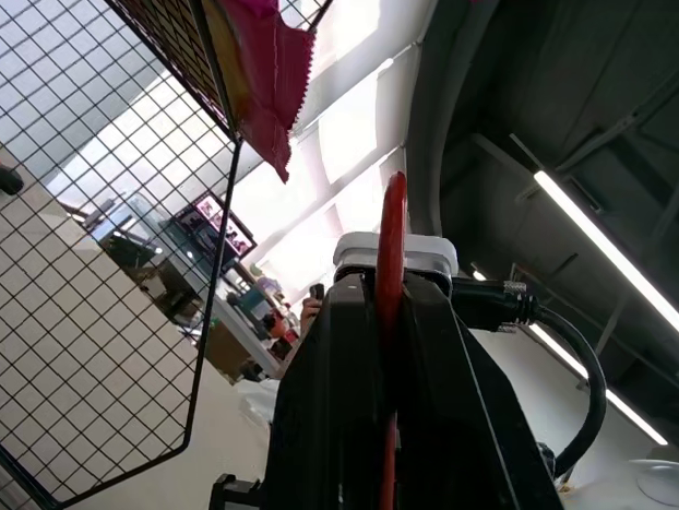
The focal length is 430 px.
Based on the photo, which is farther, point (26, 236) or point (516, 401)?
point (26, 236)

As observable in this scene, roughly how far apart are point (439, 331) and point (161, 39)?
0.729 feet

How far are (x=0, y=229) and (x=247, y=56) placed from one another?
18.48 inches

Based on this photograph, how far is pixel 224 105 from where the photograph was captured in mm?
196

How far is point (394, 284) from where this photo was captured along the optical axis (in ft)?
0.256

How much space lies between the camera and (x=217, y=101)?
0.207 m

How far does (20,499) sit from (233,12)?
0.774ft

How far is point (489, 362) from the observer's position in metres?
0.068

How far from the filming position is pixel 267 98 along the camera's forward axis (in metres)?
0.153

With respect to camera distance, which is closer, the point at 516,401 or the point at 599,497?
the point at 516,401

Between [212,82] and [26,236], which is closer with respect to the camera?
[212,82]

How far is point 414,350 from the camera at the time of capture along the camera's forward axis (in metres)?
0.066

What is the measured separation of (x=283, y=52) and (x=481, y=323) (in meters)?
0.111

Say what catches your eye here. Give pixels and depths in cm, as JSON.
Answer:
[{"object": "opener", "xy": [392, 245], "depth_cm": 8.1}]

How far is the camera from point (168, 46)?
21.5 centimetres

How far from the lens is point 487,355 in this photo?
69mm

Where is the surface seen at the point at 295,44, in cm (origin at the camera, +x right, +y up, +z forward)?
(-1.3, 6.0, 12.2)

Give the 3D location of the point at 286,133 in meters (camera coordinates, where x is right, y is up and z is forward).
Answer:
(-0.021, 0.047, 0.167)
